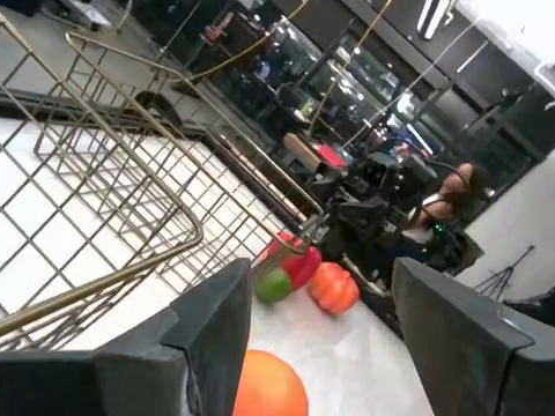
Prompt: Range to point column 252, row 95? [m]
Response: roughly 4.75 meters

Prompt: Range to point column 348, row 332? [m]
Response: roughly 0.59 meters

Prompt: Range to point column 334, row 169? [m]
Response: roughly 0.63 meters

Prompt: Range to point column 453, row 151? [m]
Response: roughly 4.68 meters

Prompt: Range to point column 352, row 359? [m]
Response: roughly 0.52 meters

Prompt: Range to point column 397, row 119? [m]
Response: roughly 4.63 meters

